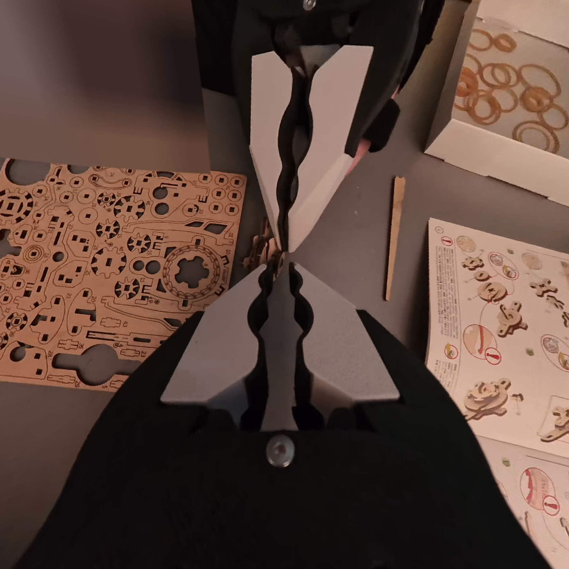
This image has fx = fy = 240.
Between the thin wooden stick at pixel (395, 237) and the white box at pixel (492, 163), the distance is 4 in.
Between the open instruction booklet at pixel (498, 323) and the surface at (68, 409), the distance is 11 in.
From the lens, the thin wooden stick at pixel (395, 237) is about 7 in away.
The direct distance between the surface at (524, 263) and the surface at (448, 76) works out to 7 in.
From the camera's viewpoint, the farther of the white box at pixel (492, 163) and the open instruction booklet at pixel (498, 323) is the white box.
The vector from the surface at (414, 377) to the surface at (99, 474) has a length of 3 in.
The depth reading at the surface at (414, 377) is 3 in.
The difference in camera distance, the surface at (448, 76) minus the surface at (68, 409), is 3 in.
